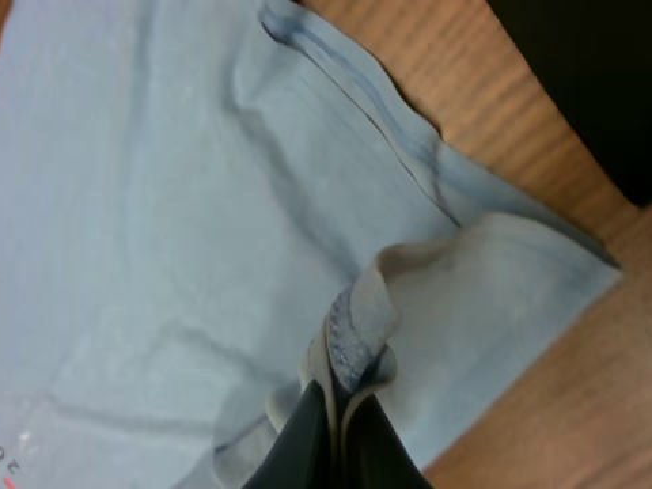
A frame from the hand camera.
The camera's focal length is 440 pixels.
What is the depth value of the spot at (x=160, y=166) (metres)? roughly 0.246 m
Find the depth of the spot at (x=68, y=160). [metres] roughly 0.270 m
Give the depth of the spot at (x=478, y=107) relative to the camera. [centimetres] roughly 18.2 cm
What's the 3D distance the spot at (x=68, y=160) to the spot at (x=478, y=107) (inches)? roughly 9.3 in
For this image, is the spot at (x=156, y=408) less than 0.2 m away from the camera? no
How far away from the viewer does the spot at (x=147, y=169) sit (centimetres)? roughly 25.0 cm
